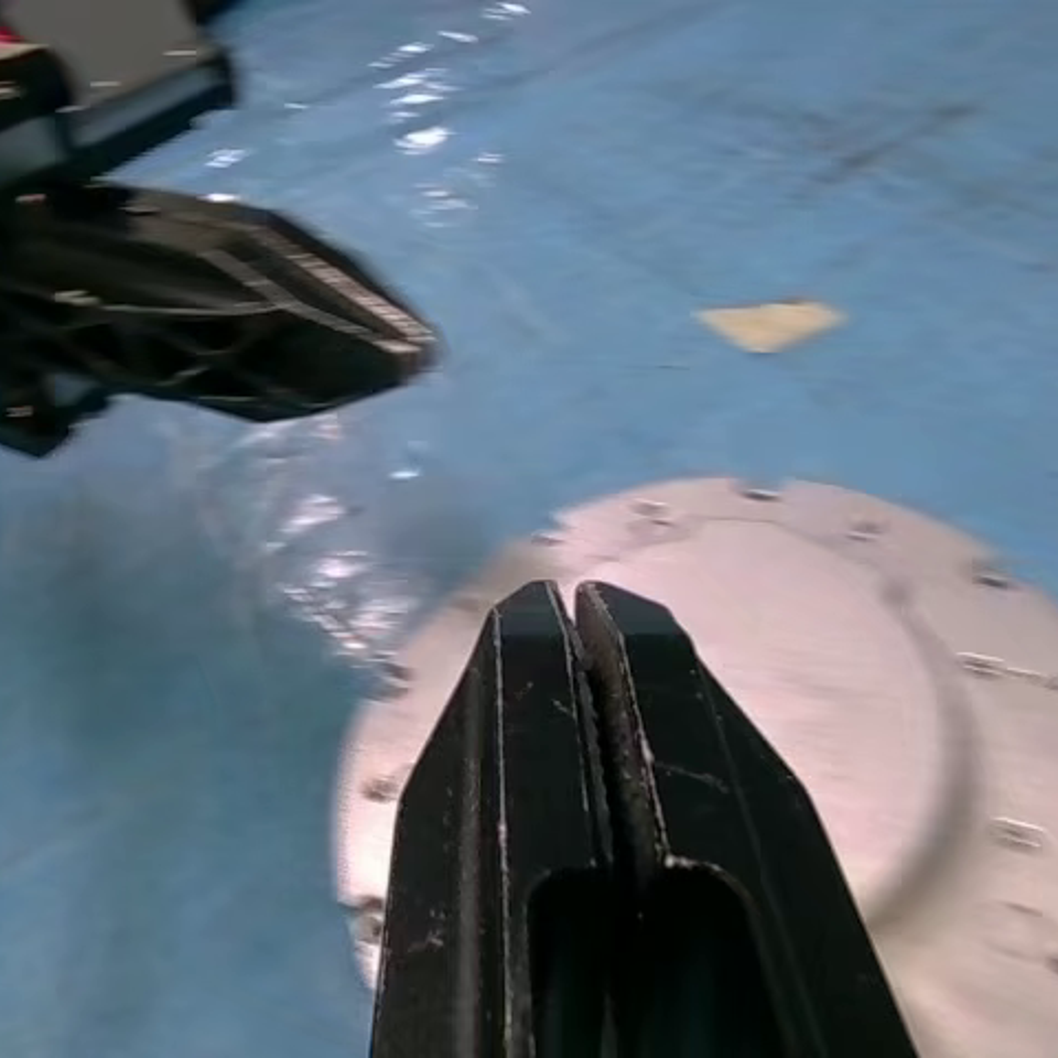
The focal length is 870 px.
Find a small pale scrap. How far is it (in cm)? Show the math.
Position in the image: (779, 325)
Edges: (719, 333), (844, 318)
Apparent span = sqrt((844 - 719)^2 + (333 - 318)^2) = 126 px
Actual span: about 3.0 cm
Depth = focal length * actual span / apparent span = 870 * 3.0 / 126 = 20.7 cm
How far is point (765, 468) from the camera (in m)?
0.185
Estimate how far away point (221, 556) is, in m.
0.216
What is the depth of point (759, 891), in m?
0.057
